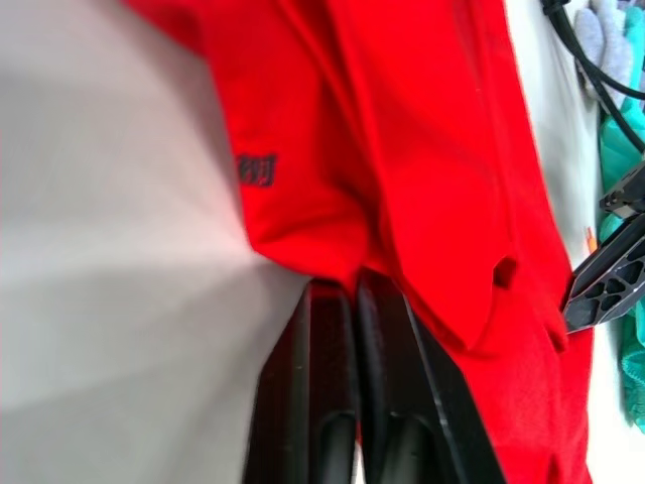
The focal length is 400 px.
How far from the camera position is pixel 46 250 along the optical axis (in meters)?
0.062

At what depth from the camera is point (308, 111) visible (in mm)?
86

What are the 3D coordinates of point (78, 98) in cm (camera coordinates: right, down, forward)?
(-4.2, -2.4, 6.6)

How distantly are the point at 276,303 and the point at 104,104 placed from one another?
0.167 ft

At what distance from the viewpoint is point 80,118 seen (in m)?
0.067

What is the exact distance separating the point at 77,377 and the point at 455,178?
0.325ft

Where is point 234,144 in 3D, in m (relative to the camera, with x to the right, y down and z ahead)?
(-0.018, -0.020, 0.083)

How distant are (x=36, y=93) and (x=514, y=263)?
14.9 cm

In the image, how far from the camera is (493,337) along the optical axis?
0.121 meters

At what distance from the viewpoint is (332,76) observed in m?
0.085

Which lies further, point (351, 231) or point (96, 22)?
point (351, 231)

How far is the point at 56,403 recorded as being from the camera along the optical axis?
6.0 cm

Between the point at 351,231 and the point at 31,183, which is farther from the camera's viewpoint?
the point at 351,231

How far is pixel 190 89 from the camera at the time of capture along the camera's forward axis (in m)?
0.077

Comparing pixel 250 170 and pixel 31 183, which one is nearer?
pixel 31 183

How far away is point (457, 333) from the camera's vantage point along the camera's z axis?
0.108 meters

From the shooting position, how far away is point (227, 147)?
82 mm

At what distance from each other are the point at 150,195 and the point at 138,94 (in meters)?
0.018

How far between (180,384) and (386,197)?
5.9 cm

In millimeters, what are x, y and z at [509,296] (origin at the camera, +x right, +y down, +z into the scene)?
(65, 20, 136)

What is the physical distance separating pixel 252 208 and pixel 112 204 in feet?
0.089
